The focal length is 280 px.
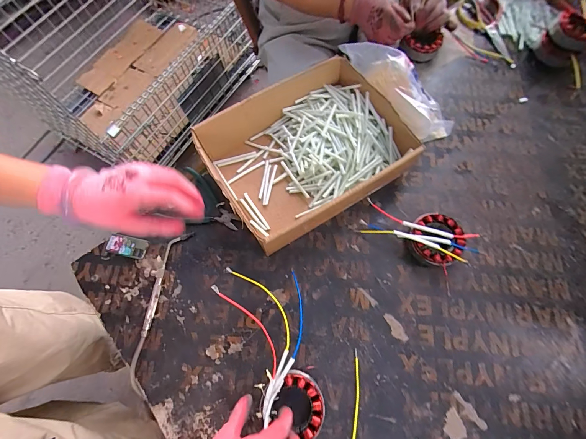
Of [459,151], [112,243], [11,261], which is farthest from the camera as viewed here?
[11,261]

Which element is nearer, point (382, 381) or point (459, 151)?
point (382, 381)

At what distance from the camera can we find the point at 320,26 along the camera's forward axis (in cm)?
73.4

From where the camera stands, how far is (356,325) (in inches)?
17.62

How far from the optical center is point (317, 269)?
0.477 metres

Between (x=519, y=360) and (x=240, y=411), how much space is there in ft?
1.382

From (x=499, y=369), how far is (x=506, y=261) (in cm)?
17.4

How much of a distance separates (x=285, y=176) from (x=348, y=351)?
0.317 m

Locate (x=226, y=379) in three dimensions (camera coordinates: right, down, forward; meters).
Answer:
(-0.100, 0.244, 0.425)

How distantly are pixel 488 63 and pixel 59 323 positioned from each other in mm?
1052

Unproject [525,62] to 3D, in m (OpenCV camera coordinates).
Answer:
(0.523, -0.354, 0.629)

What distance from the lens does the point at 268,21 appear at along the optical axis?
2.741ft

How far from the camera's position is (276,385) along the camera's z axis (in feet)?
1.239

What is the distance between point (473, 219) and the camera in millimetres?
513

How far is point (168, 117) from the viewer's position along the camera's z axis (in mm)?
1007

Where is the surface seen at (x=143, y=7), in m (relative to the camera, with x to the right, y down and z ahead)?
(-0.803, -1.139, 1.498)

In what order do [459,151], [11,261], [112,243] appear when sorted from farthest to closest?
[11,261]
[459,151]
[112,243]

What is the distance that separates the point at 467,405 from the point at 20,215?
157.8cm

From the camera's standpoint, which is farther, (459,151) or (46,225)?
(46,225)

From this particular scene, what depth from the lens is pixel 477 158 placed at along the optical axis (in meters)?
0.548

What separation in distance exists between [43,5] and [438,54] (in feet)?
5.098

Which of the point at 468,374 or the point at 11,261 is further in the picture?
the point at 11,261

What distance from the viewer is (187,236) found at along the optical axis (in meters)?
0.498
